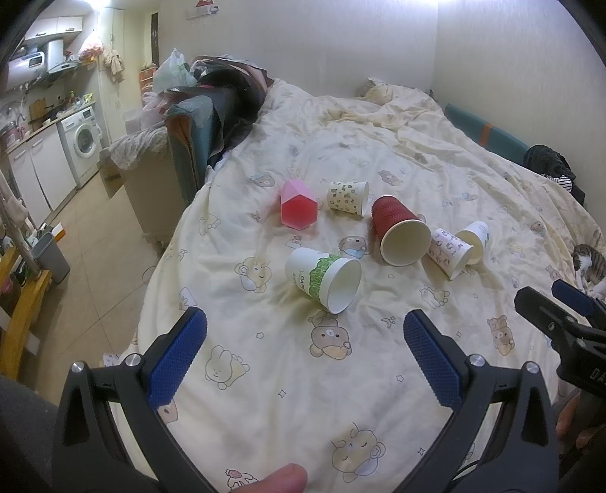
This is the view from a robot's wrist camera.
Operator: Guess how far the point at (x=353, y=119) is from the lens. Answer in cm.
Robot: 103.7 cm
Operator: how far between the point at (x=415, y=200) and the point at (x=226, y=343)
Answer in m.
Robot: 0.479 m
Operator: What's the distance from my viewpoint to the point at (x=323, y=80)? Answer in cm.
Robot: 132.7 cm
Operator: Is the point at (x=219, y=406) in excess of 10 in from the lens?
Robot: no
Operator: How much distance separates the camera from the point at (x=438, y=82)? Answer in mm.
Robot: 1238 mm
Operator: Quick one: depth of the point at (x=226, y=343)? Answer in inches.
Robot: 9.0 in
